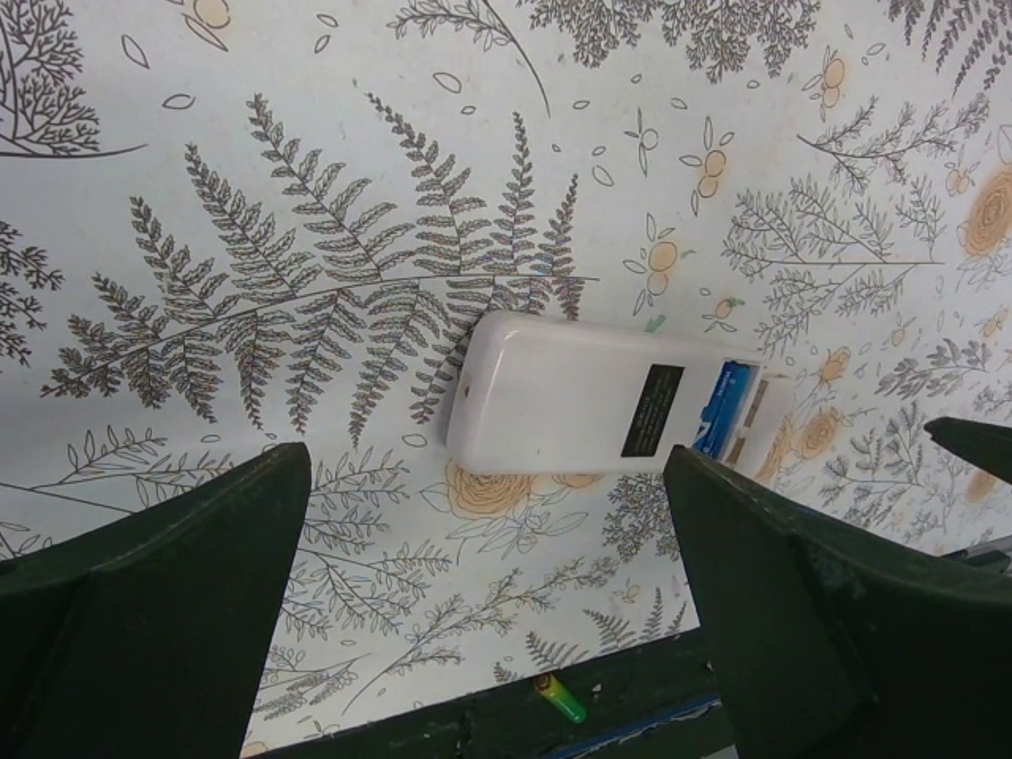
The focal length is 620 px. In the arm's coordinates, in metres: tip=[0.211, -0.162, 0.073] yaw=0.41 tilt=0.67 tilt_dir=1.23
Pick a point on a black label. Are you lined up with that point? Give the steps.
Black label: at (661, 380)
Where the gripper would land if lowered straight down: (402, 378)
Error right in the image: about 0.090 m
Error up in the image: about -0.011 m
Image right, in the arm's axes = (cos(yaw), sin(yaw)) = (cos(0.41), sin(0.41)) = (0.917, 0.399)
Image up, in the arm's axes = (-sin(yaw), cos(yaw)) = (-0.399, 0.917)
Move = error right * image right + error up * image up = 0.090 * (0.917, 0.399) + (-0.011) * (-0.399, 0.917) = (0.087, 0.026) m
Target = tip + move = (0.211, -0.162) + (0.087, 0.026) = (0.298, -0.136) m
Distance to move = sqrt(0.087^2 + 0.026^2) = 0.091 m
Lined up (within 0.02 m)? 0.091 >= 0.02, so no
